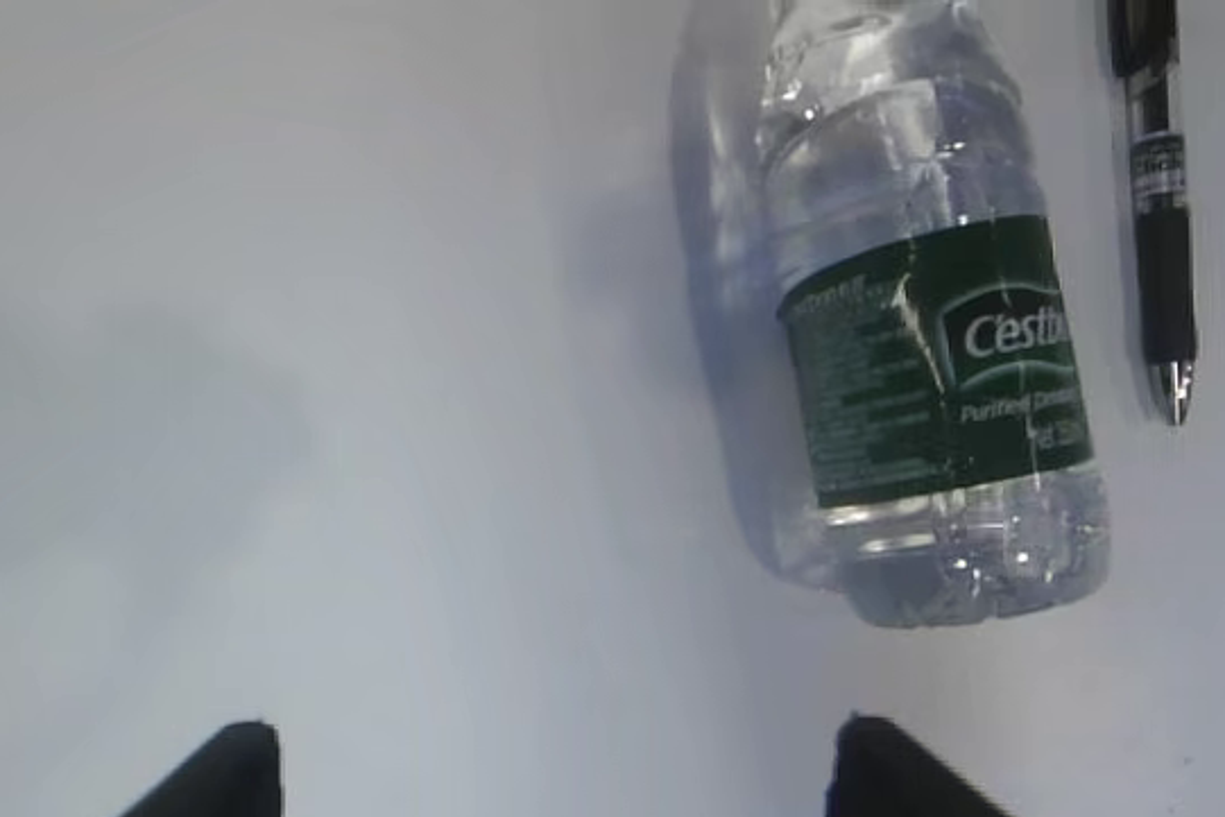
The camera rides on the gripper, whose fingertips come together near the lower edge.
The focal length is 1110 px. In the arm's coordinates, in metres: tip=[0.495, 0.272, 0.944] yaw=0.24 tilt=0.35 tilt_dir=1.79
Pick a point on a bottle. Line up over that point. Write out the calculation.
Bottle: pixel (956, 480)
Going straight down, the gripper lands at: (538, 616)
Error right in the image ~ 0.086 m
Error up in the image ~ 0.037 m
Image right, in the arm's axes = (cos(yaw), sin(yaw)) = (cos(0.24), sin(0.24)) = (0.971, 0.238)
Image up, in the arm's axes = (-sin(yaw), cos(yaw)) = (-0.238, 0.971)
Move = error right * image right + error up * image up = 0.086 * (0.971, 0.238) + 0.037 * (-0.238, 0.971) = (0.075, 0.056) m
Target = tip + move = (0.495, 0.272) + (0.075, 0.056) = (0.570, 0.328) m
Length of the move = sqrt(0.075**2 + 0.056**2) = 0.094 m
Already lined up (within 0.02 m)? 0.094 >= 0.02, so no
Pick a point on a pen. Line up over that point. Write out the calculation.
Pen: pixel (1174, 288)
Going straight down, the gripper lands at: (538, 616)
Error right in the image ~ 0.159 m
Error up in the image ~ 0.086 m
Image right, in the arm's axes = (cos(yaw), sin(yaw)) = (cos(0.24), sin(0.24)) = (0.971, 0.238)
Image up, in the arm's axes = (-sin(yaw), cos(yaw)) = (-0.238, 0.971)
Move = error right * image right + error up * image up = 0.159 * (0.971, 0.238) + 0.086 * (-0.238, 0.971) = (0.134, 0.121) m
Target = tip + move = (0.495, 0.272) + (0.134, 0.121) = (0.629, 0.393) m
Length of the move = sqrt(0.134**2 + 0.121**2) = 0.181 m
Already lined up (within 0.02 m)? 0.181 >= 0.02, so no
